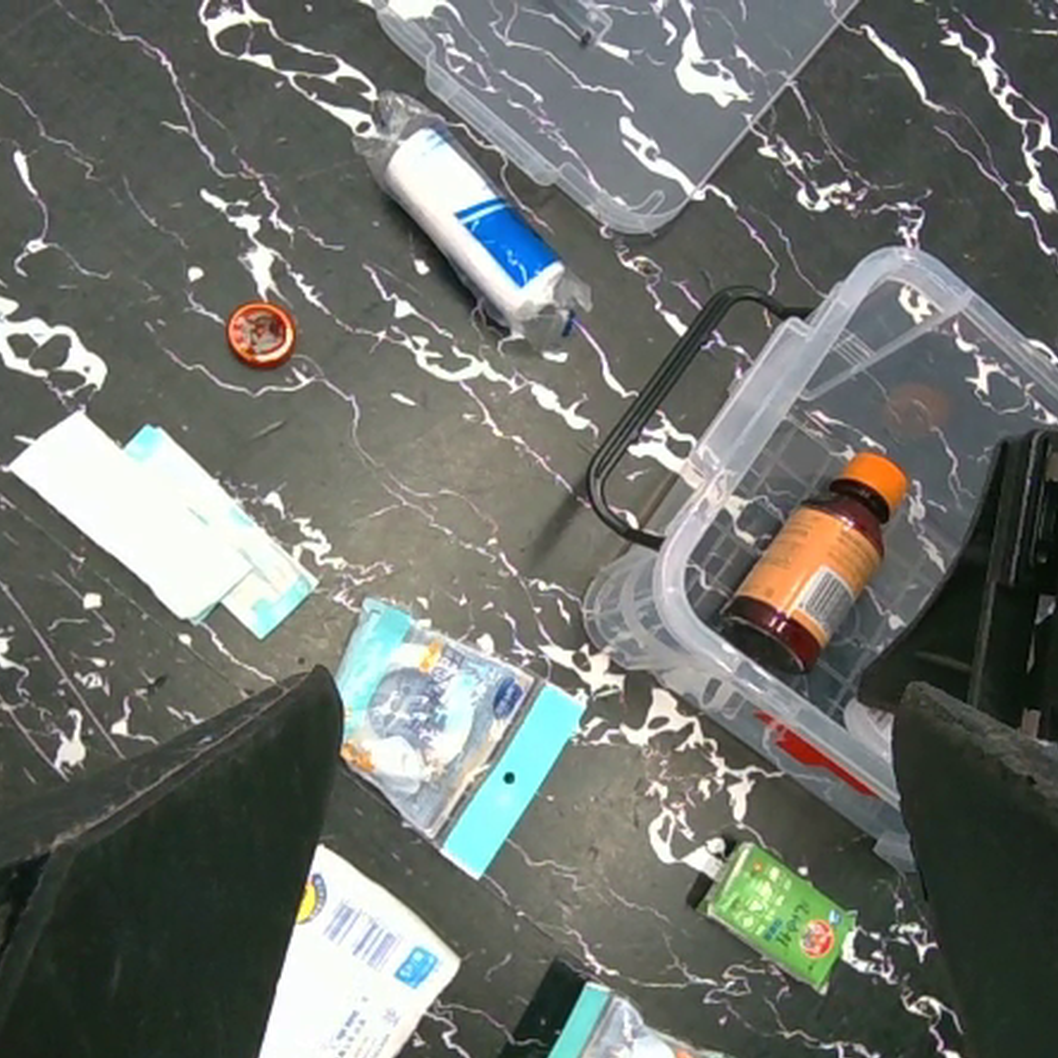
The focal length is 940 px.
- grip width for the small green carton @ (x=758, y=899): 3.5cm
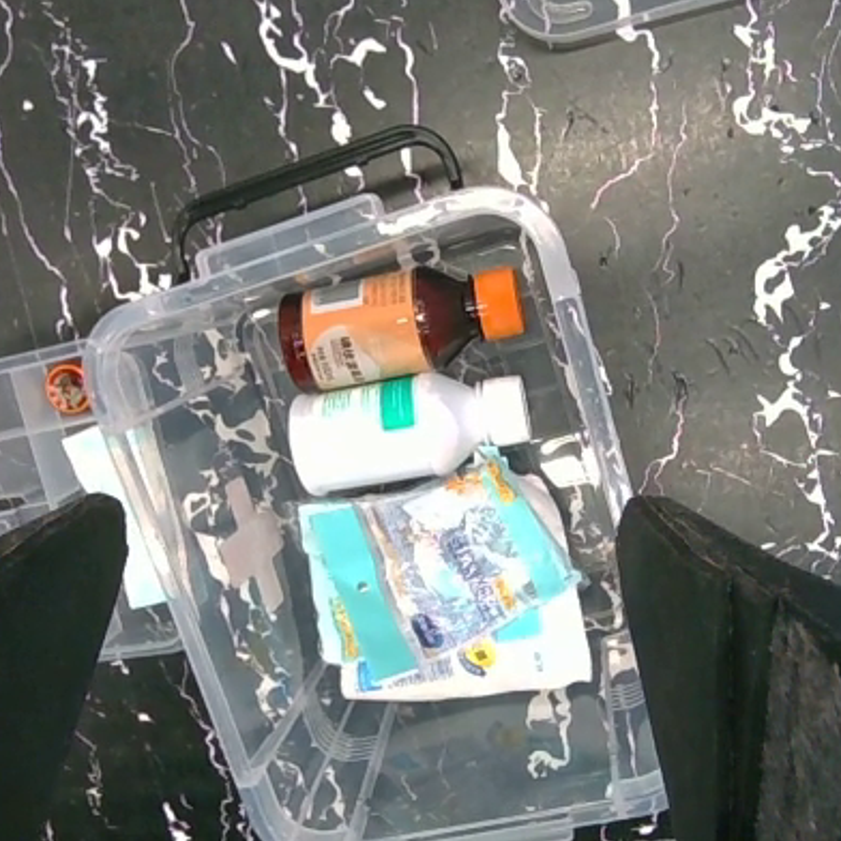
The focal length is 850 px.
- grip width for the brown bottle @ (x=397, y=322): 4.1cm
